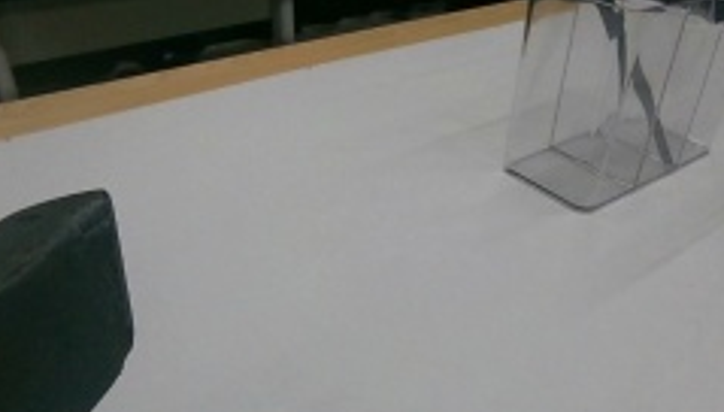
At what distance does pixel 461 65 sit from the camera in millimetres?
503

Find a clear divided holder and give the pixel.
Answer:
(628, 83)

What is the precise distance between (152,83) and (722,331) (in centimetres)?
41.9

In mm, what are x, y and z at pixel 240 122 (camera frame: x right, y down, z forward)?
(-73, -50, 408)

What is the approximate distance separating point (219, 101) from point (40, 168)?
12.1 cm

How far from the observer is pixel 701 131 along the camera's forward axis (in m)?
0.362

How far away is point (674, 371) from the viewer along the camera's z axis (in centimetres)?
23.4

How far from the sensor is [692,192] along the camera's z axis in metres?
0.347

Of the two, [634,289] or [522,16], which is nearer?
[634,289]

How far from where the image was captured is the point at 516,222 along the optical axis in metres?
0.319

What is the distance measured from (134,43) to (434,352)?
172.9 cm

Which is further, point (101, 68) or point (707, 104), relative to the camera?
point (101, 68)

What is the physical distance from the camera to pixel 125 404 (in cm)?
22.2

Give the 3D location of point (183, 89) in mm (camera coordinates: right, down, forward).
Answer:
(-130, -85, 497)

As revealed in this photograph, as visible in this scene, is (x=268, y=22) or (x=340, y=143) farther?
(x=268, y=22)

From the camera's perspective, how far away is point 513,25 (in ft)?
1.950

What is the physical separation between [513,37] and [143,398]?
0.447m

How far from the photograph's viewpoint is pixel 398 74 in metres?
0.483
